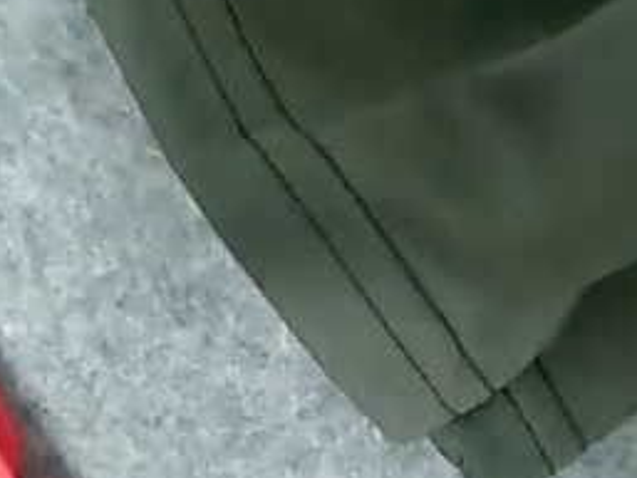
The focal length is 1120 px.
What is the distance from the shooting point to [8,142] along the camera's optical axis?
18.4cm

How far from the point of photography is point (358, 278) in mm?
188

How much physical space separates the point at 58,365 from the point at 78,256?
20mm

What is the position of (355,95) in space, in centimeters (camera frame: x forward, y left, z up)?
(18.4, -0.6, 2.3)

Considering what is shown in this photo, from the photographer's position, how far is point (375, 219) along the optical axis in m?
0.188

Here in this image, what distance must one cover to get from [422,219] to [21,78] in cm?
6.9

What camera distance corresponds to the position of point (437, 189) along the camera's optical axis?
18.7 centimetres

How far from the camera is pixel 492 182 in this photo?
0.187 meters

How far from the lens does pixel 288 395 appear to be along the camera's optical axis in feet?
0.631

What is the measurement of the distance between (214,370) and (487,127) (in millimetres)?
61

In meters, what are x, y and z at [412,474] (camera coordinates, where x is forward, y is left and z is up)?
(0.195, -0.017, -0.041)

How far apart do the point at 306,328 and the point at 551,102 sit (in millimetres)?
54

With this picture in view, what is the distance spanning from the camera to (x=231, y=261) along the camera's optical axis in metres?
0.188

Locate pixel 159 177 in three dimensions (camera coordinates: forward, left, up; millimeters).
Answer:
(186, 26, 10)

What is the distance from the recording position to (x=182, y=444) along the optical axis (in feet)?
0.634

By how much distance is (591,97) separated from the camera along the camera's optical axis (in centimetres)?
18.5
